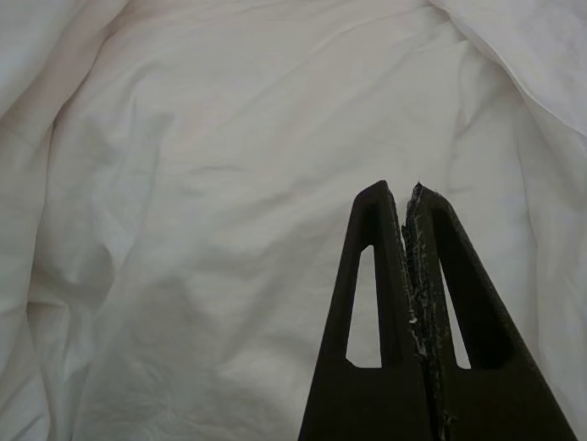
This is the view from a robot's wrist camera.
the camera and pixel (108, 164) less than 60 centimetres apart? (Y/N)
Y
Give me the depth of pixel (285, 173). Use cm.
~31.9 centimetres
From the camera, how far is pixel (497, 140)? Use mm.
~323 millimetres
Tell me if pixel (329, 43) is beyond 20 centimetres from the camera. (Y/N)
Y
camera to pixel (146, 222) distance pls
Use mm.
~327 millimetres
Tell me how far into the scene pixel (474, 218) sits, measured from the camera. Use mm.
~314 millimetres
